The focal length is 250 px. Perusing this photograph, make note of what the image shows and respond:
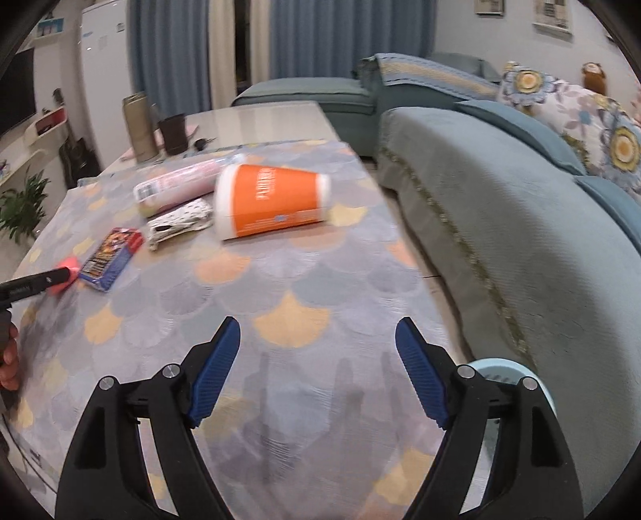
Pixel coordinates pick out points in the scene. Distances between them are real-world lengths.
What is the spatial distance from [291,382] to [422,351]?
98mm

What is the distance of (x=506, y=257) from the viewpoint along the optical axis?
15.71 inches

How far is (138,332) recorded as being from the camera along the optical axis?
0.165 meters

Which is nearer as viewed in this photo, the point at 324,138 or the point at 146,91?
the point at 324,138

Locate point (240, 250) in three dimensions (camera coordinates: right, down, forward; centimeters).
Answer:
(-8.0, -1.0, 23.9)

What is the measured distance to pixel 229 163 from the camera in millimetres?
311

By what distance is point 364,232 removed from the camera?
25.9 centimetres

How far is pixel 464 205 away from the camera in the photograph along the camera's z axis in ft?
1.730

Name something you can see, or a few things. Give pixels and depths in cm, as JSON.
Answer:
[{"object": "orange cup", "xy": [273, 200], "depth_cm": 23.5}, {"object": "light blue trash basket", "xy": [501, 370], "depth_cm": 28.0}, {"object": "teal sofa", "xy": [501, 192], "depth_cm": 39.2}]

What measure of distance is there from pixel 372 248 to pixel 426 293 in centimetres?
7.0

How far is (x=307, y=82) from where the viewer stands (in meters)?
1.309

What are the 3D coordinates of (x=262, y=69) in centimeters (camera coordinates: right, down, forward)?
(-49.9, -165.5, 162.2)

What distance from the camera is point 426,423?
12.5cm

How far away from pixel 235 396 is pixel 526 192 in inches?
21.98

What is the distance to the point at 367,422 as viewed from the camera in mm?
129

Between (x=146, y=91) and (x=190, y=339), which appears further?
(x=146, y=91)

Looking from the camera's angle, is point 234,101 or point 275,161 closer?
point 275,161

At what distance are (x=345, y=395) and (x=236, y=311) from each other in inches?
4.16
